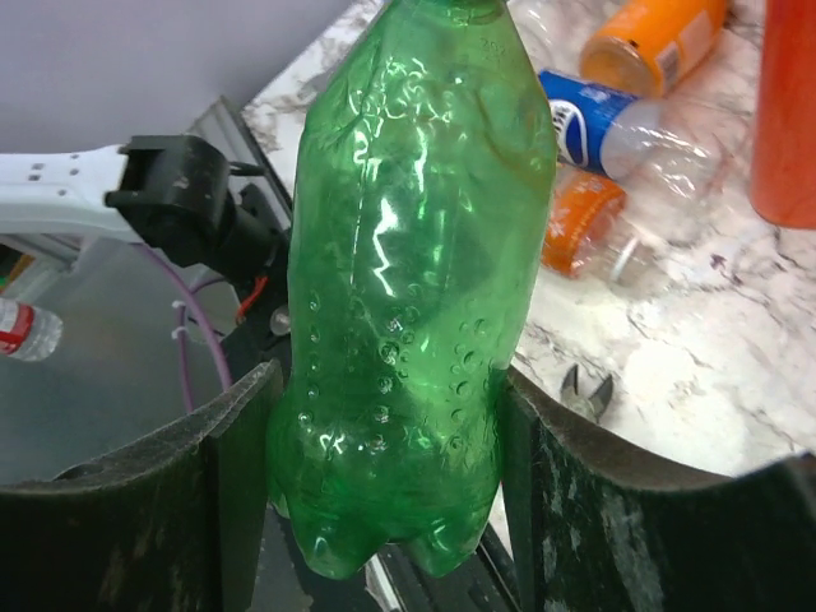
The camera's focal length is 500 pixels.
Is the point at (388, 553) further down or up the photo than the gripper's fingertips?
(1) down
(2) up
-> (1)
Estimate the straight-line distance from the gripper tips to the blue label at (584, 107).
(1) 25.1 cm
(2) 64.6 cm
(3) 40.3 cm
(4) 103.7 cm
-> (1)
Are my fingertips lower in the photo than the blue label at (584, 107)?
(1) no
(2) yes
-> (2)
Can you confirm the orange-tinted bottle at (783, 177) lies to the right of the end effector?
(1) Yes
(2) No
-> (1)
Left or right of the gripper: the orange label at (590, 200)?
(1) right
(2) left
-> (1)
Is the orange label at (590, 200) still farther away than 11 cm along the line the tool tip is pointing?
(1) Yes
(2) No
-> (1)
